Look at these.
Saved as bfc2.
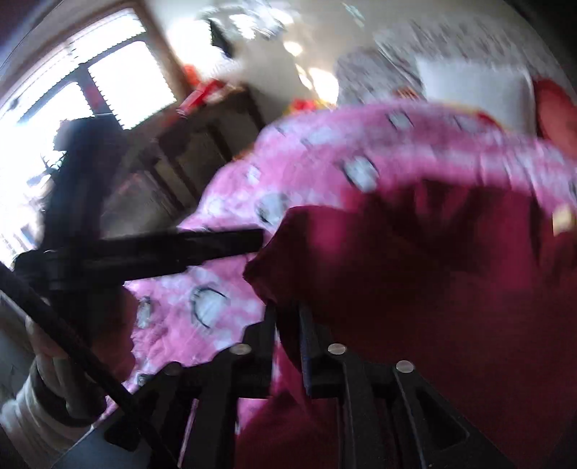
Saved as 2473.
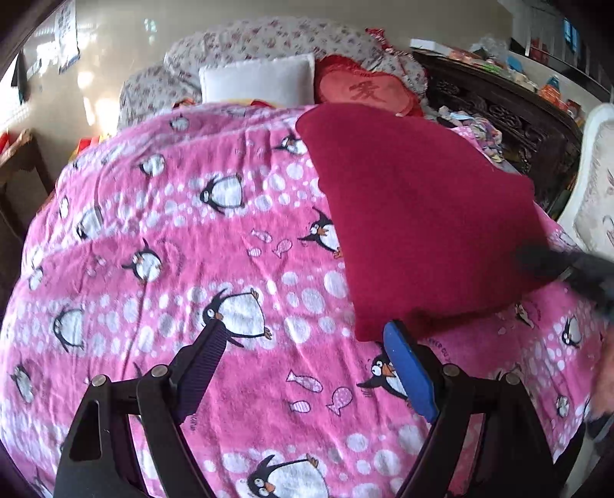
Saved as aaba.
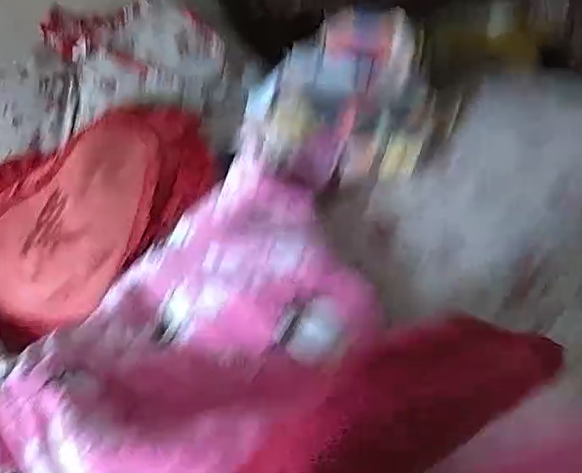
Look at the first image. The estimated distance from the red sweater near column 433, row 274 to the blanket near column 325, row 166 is 6 inches.
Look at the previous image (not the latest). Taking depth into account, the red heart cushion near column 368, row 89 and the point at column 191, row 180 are 29 inches apart.
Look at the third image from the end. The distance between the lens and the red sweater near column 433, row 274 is 5 inches.
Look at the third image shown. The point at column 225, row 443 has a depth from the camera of 8 inches.
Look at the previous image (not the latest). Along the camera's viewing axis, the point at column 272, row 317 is 7 inches out.
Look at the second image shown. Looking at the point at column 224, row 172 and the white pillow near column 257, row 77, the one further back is the white pillow near column 257, row 77.
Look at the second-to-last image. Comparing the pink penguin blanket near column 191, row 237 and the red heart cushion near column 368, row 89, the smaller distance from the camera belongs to the pink penguin blanket.
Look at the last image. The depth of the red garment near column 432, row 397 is 5 inches.
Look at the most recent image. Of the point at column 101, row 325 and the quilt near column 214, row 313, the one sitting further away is the point at column 101, row 325.
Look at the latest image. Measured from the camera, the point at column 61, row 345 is 14 inches away.
